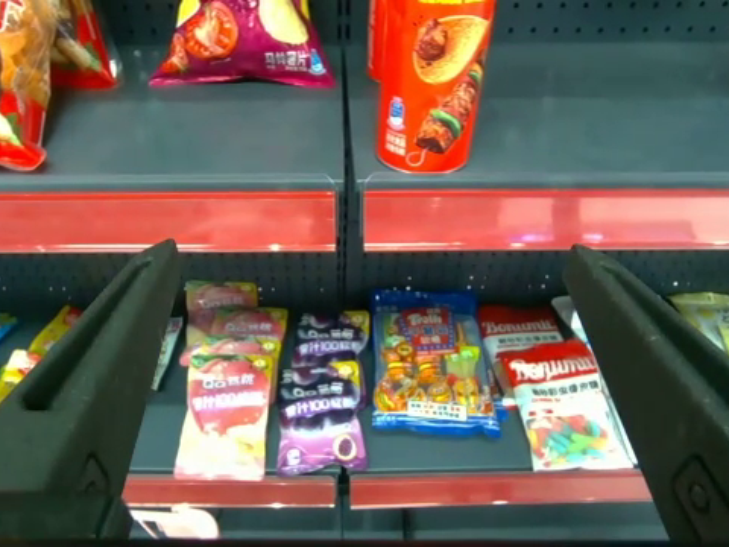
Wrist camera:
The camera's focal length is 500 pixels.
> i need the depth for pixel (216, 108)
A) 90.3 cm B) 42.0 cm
B)
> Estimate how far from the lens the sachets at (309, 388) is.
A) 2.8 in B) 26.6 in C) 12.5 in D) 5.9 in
B)
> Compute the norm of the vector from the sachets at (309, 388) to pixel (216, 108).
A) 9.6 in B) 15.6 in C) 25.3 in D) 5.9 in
B)
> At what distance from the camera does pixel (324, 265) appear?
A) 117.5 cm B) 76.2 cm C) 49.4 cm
B)
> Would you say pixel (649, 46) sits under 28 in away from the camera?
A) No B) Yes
B)
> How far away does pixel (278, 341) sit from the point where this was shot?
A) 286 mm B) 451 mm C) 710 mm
C)
